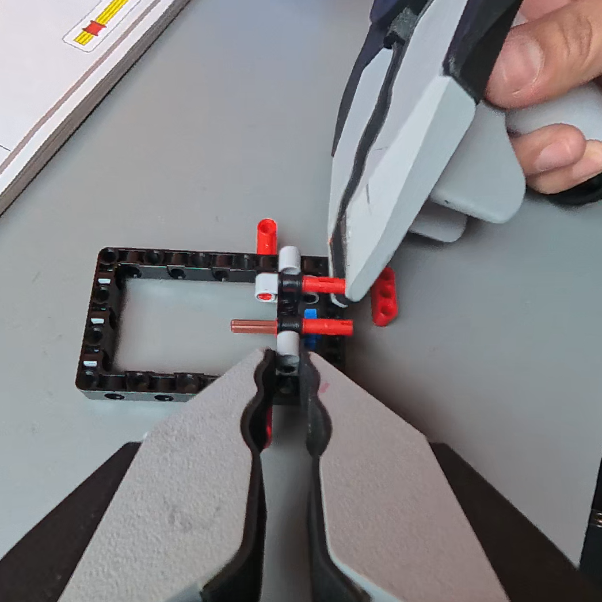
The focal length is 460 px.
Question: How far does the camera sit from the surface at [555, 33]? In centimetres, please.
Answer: About 15.9 cm.

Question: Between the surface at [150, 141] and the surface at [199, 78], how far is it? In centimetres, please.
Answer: Close to 4.5 cm.

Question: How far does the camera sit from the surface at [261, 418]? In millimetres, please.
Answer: The depth is 105 mm.

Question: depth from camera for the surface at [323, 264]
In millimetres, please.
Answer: I'd say 178 mm.

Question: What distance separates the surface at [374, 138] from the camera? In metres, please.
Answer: That's 0.178 m.

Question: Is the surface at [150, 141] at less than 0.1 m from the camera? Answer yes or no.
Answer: No.

